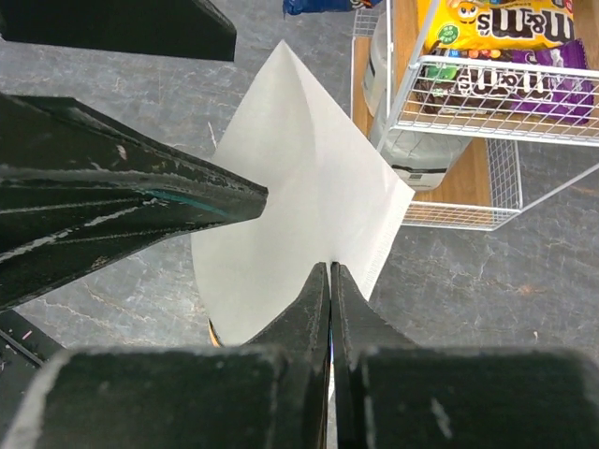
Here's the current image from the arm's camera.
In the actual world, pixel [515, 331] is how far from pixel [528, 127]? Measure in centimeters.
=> about 30.3 centimeters
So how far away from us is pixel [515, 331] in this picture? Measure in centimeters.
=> about 48.4 centimeters
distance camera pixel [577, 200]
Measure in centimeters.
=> about 53.4 centimeters
